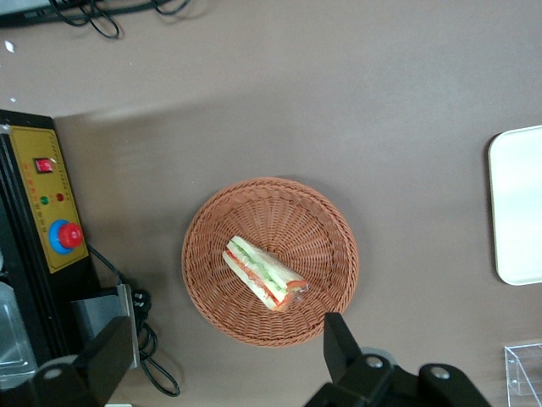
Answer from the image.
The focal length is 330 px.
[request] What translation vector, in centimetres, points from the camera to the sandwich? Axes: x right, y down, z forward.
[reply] (-1.5, 10.1, 49.8)
